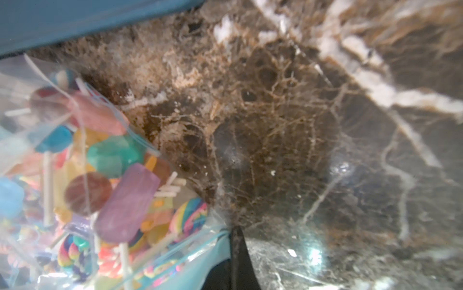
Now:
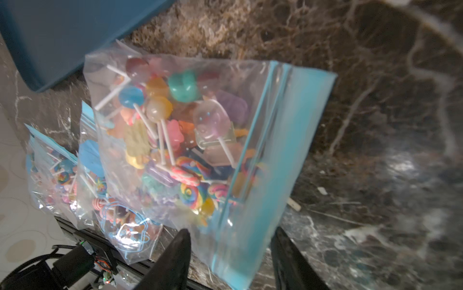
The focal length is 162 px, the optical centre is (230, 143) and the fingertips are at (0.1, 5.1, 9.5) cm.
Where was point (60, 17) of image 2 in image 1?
out of view
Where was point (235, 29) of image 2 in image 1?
[211, 78]
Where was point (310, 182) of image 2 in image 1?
[282, 244]
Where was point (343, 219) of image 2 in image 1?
[308, 278]
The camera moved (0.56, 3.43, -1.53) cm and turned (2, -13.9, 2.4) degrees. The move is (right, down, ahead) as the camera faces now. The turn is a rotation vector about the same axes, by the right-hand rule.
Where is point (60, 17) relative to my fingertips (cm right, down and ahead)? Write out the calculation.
Match in image 1: out of view, so can't triangulate
Depth ≈ 15.9 cm
Right of the camera ≈ -16.7 cm
Down from the camera ≈ -11.5 cm
From the fingertips = (right, down, depth) − fingertips = (-16.7, -11.5, 15.9) − (0.1, 5.1, 9.5) = (-16.8, -16.6, 6.4) cm
Would closing now pinch that exact spot? no
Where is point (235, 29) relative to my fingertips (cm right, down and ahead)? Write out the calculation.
Match in image 1: (211, 78)
Lens distortion: small, but non-square pixels can throw off triangulation
Depth ≈ 9.1 cm
Right of the camera ≈ 0.3 cm
Down from the camera ≈ -5.9 cm
From the fingertips = (right, down, depth) − fingertips = (0.3, -5.9, 9.1) − (0.1, 5.1, 9.5) = (0.2, -11.0, -0.4) cm
Would closing now pinch that exact spot? no
